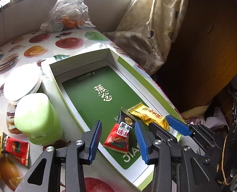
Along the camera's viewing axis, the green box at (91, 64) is 8.7 inches out.
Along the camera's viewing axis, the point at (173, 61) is 27.2 inches out.
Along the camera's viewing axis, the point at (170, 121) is 6.4 inches out.
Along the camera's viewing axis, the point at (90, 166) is 4.5 inches out.
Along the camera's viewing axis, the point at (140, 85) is 8.3 inches out.
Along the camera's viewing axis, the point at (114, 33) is 21.1 inches out.
